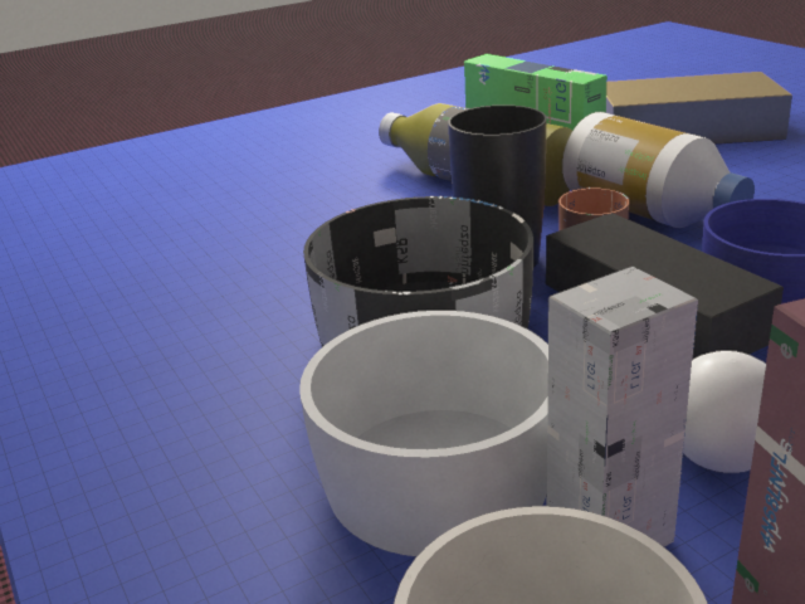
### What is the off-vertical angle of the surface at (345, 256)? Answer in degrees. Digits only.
2

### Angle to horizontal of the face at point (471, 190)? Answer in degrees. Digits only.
88

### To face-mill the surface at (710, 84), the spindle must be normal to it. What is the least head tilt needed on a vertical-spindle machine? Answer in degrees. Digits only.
0

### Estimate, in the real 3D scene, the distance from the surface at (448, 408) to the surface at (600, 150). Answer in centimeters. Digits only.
29

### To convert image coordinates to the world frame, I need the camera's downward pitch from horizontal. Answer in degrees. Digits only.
28

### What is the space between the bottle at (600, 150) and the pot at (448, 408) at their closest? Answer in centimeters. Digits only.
25

